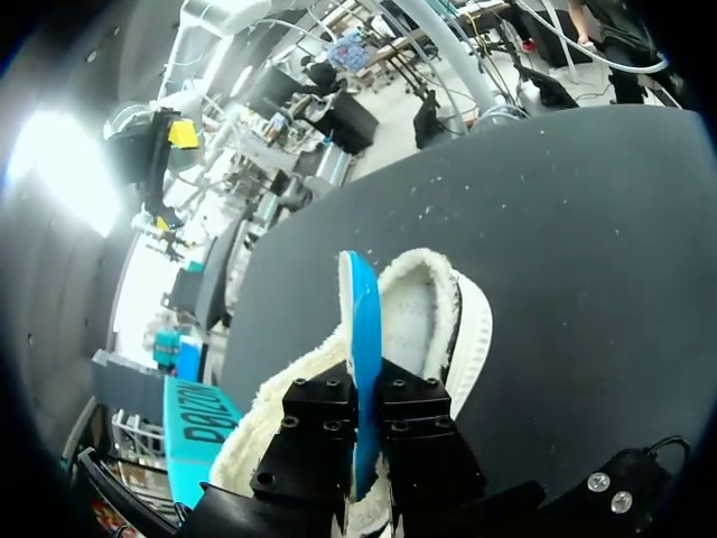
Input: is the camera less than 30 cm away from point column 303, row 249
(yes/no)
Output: No
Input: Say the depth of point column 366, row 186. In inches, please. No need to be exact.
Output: Approx. 12 in
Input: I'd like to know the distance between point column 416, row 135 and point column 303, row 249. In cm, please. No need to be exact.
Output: Approx. 77 cm
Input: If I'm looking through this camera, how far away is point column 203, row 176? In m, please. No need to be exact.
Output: Approx. 1.53 m
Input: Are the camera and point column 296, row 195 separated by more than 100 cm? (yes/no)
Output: Yes
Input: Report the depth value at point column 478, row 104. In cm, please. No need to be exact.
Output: Approx. 69 cm
